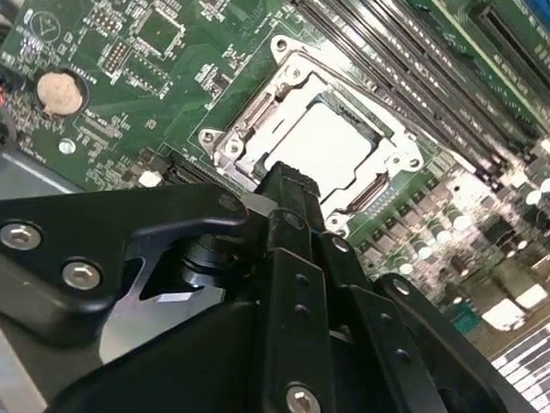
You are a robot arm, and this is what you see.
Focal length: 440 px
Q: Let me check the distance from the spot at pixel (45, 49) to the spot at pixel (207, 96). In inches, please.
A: About 3.0 inches.
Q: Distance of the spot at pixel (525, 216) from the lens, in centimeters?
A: About 26.0 centimeters.
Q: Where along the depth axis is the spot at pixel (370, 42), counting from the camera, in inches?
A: About 7.9 inches.
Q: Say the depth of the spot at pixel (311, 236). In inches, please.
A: About 5.3 inches.
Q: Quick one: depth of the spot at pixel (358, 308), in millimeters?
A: About 98 millimeters.
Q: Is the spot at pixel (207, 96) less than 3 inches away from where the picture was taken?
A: Nope.
